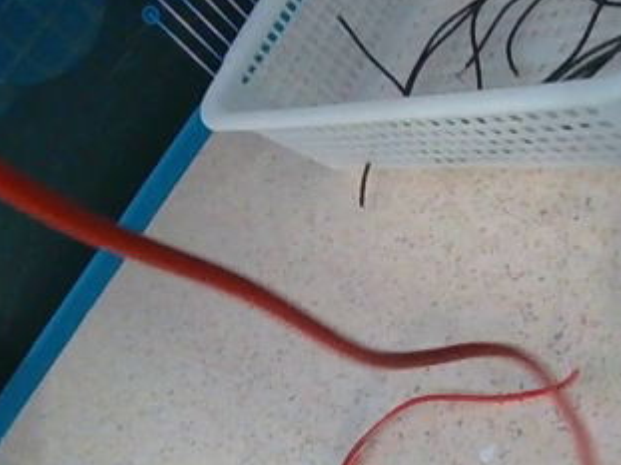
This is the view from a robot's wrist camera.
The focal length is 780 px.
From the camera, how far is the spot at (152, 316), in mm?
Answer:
About 654 millimetres from the camera.
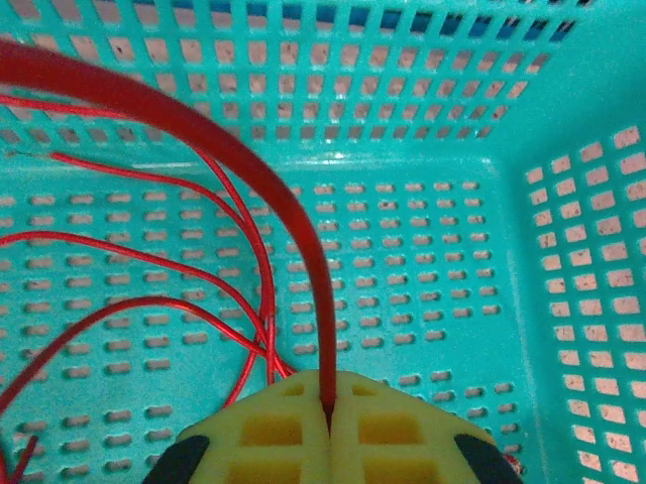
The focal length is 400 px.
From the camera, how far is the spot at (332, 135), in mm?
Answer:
About 178 millimetres from the camera.
